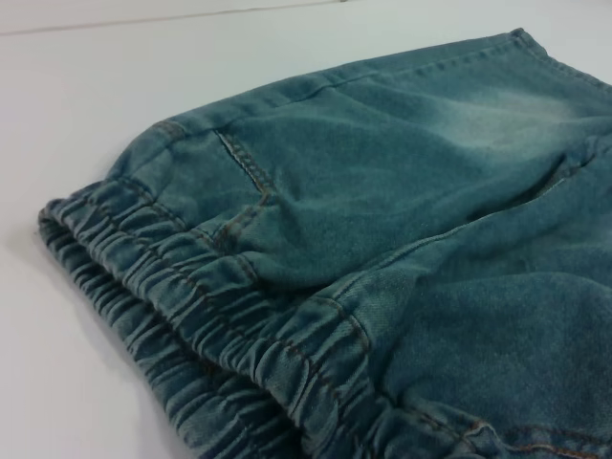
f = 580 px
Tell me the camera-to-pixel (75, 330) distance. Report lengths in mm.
242 mm
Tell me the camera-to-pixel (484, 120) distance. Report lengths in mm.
434 mm
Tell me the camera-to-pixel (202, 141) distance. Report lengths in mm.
334 mm
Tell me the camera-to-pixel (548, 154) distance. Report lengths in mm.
390 mm
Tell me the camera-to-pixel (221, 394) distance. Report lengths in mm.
224 mm
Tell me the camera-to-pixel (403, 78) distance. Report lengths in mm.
457 mm
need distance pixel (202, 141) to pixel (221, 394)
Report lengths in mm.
161 mm
